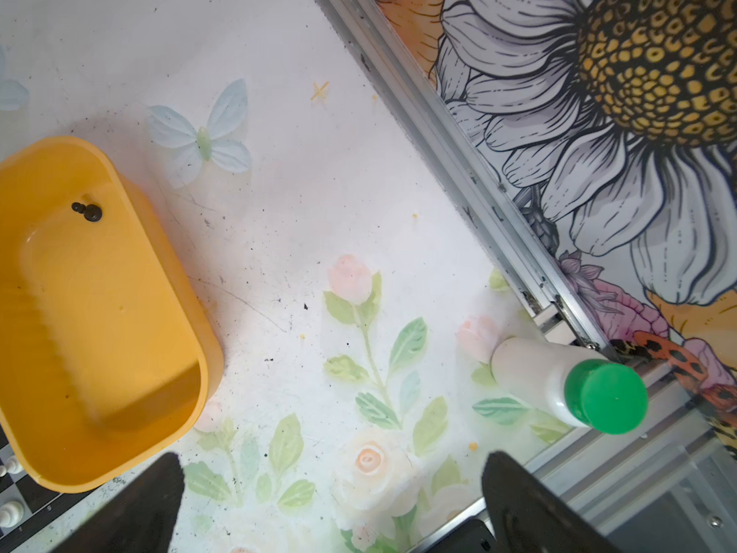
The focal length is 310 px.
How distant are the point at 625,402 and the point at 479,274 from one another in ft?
0.46

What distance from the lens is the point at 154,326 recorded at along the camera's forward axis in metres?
0.28

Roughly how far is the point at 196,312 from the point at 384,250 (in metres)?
0.18

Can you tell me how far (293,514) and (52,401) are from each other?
0.777 ft

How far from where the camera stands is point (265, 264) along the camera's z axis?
0.961ft

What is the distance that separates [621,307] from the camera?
0.33 m

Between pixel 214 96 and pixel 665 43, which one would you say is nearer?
pixel 665 43

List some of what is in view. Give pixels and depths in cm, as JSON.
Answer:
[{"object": "green cap", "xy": [570, 388], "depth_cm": 20.8}]

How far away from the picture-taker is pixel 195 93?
300mm

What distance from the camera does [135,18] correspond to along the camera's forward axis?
30.1 centimetres

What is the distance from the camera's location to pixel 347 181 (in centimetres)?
30.6

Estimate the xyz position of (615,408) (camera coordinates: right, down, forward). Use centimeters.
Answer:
(14.5, 7.4, 19.9)

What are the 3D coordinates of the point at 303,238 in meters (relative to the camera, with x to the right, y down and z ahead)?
(-0.065, -0.033, 0.298)

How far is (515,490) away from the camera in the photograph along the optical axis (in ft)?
0.26

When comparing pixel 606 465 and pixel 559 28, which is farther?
pixel 606 465

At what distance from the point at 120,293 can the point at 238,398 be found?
150mm

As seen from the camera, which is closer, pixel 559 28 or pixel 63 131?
pixel 559 28

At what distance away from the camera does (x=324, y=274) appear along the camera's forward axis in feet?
0.97
